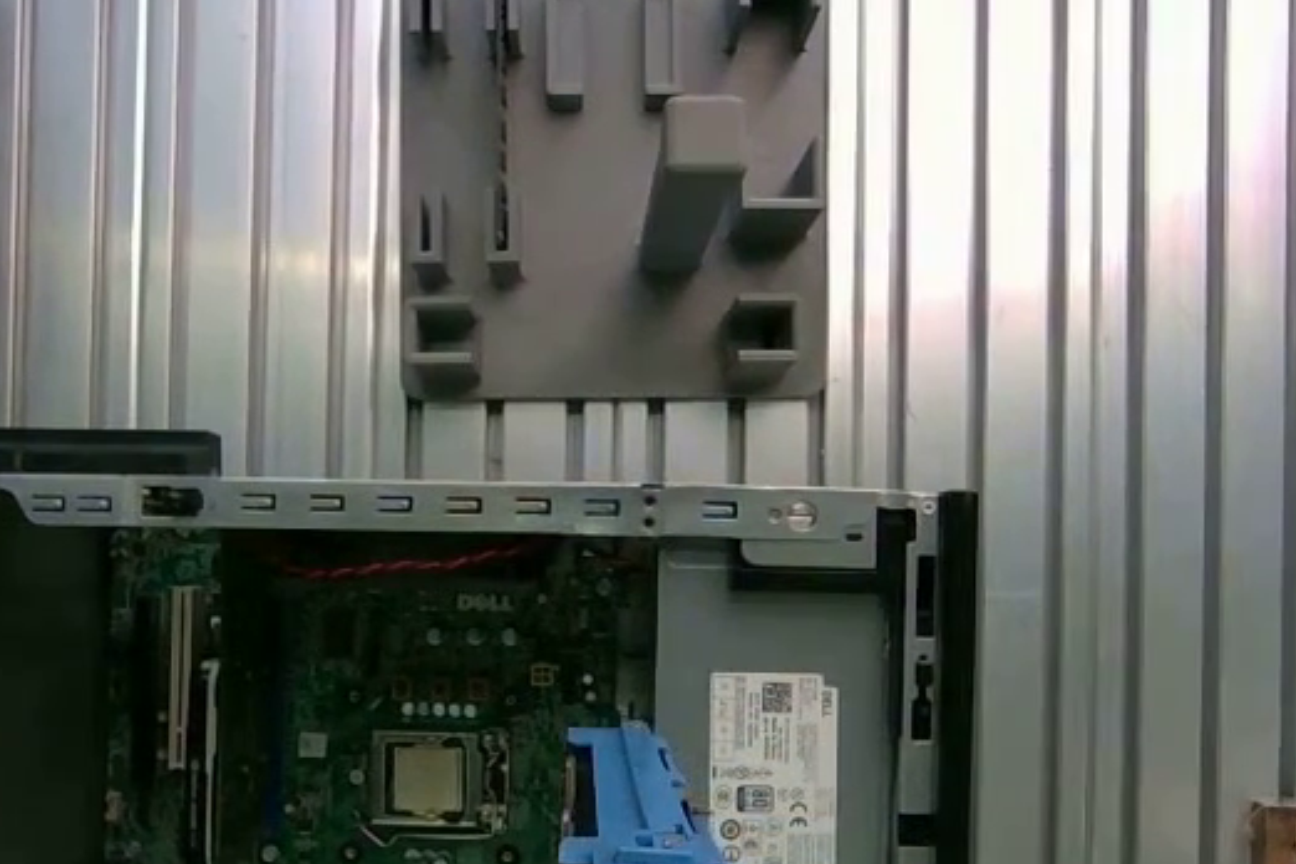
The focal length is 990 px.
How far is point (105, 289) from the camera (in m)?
0.486
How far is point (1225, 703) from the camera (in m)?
0.483
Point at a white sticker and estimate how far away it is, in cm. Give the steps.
Position in the image: (773, 721)
Edge pixels: (711, 789), (835, 789)
Size in the image = 835 - 711 = 124 px
Physical size ≈ 4.1 cm
Depth = focal length × physical size / size in the image = 990 × 4.1 / 124 = 32.7 cm
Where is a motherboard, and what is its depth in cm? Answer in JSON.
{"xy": [343, 711], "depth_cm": 46.8}
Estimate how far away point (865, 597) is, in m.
0.327
